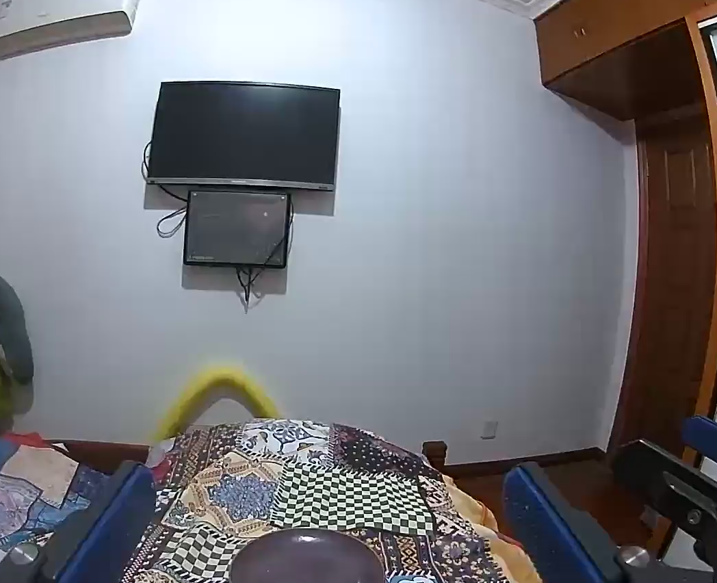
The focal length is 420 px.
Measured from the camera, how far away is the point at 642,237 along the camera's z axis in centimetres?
195.9

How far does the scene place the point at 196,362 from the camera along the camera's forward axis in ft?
5.174

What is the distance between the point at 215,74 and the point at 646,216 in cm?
226.3

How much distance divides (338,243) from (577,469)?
1.808m

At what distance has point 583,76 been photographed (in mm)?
1672

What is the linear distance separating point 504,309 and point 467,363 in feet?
1.015

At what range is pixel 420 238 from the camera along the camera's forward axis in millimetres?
1767

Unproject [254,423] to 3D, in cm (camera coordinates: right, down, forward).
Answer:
(-22.9, 29.1, 88.0)

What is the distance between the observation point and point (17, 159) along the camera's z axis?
1322 millimetres

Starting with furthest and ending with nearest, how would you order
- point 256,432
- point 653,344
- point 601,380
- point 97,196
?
1. point 601,380
2. point 653,344
3. point 97,196
4. point 256,432

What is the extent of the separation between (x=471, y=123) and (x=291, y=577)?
1881mm

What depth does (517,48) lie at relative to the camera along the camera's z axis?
185.2 centimetres

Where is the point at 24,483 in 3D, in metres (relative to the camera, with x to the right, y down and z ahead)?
(-0.824, 0.447, 0.713)

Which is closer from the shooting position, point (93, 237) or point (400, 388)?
point (93, 237)

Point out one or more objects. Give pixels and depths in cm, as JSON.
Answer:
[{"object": "black wall-mounted television", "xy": [244, 135], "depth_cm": 150.4}]

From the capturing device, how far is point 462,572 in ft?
1.569

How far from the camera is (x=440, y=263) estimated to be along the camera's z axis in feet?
5.898

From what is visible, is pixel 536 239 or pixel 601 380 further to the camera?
pixel 601 380
